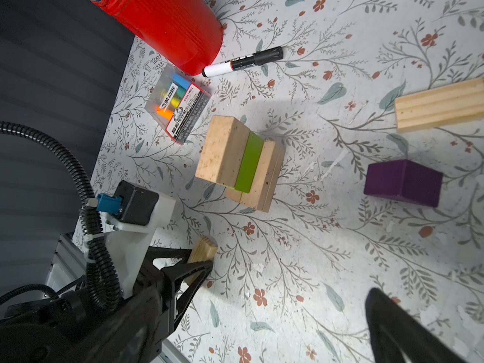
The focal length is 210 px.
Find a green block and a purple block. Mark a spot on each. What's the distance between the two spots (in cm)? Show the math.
Green block: at (251, 156), depth: about 22.6 cm
Purple block: at (399, 180), depth: about 16.8 cm
Gap across the image: about 12.6 cm
Depth gap = 22.6 - 16.8 = 5.8 cm
Straight-line distance = sqrt(gap across the image^2 + depth gap^2) = sqrt(12.6^2 + 5.8^2) = 13.9 cm
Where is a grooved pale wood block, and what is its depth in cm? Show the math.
Location: (455, 103)
Edge pixels: (437, 88), (444, 125)
Apparent size = sqrt((444 - 437)^2 + (125 - 88)^2) = 38 px
Real size: about 3.1 cm
Distance = focal length * real size / apparent size = 210 * 3.1 / 38 = 17.1 cm
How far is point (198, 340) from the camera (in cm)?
27.1
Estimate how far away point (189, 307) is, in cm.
28.9
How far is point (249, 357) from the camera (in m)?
0.233
